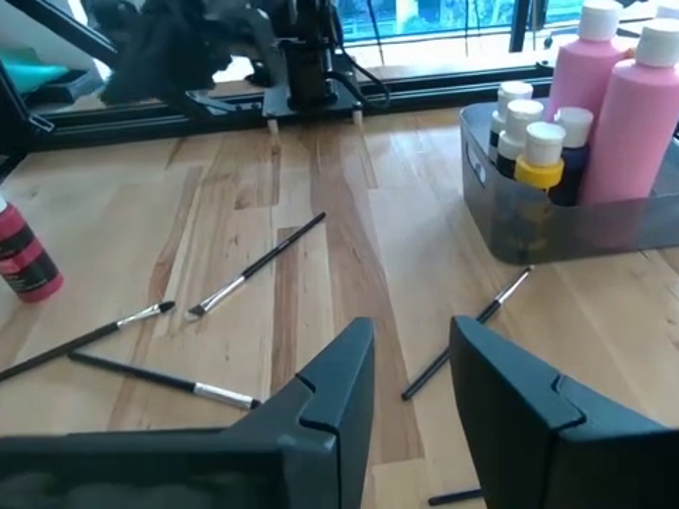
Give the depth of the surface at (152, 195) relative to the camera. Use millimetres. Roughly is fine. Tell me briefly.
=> It's roughly 490 mm from the lens.
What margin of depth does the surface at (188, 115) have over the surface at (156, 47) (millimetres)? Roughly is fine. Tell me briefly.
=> Estimated 224 mm.
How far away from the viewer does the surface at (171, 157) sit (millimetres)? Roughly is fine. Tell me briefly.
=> About 550 mm from the camera.
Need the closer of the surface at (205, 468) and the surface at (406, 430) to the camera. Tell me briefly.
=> Pretty sure it's the surface at (205, 468).
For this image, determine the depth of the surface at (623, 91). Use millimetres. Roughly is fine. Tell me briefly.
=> Approximately 285 mm.
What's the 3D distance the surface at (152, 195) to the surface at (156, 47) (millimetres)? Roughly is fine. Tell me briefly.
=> I get 174 mm.
